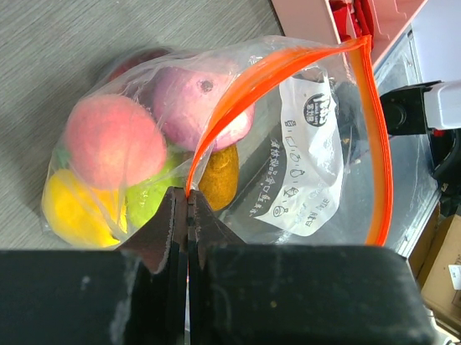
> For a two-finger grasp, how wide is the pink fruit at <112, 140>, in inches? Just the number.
2.5
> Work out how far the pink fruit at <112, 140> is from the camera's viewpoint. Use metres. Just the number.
0.223
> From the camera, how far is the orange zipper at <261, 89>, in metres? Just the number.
0.128
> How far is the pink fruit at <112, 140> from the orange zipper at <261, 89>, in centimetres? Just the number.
12.6
